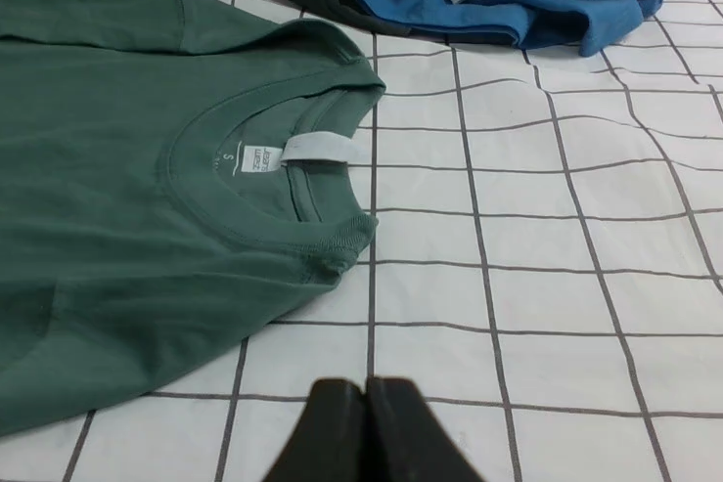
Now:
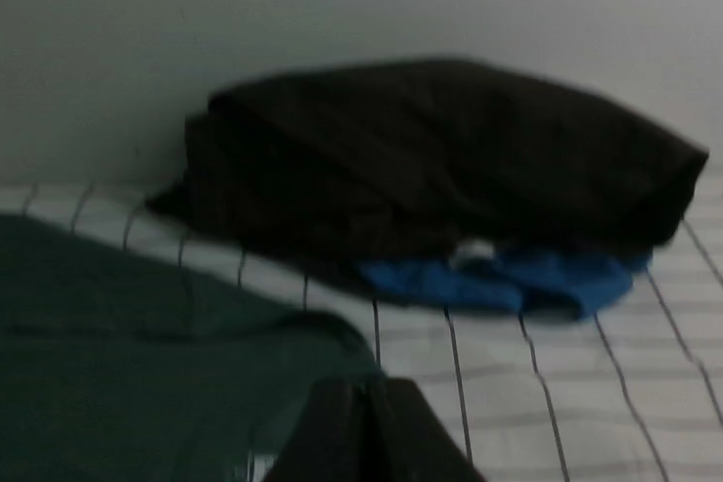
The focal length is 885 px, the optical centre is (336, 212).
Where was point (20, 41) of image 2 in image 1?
out of view
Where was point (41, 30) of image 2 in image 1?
out of view
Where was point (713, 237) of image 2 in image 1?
out of view
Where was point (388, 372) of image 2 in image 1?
[384, 74]
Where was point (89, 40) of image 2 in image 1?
out of view
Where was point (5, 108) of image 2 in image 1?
out of view
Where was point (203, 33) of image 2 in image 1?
out of view
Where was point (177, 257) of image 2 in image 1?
out of view
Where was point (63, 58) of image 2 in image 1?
out of view
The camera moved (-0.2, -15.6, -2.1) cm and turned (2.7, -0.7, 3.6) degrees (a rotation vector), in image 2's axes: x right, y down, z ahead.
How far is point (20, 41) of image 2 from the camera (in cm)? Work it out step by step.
In image 1: out of view, so can't triangulate
Depth ≈ 70.2 cm
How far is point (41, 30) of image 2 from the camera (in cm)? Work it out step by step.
In image 1: out of view, so can't triangulate
Depth ≈ 69.7 cm
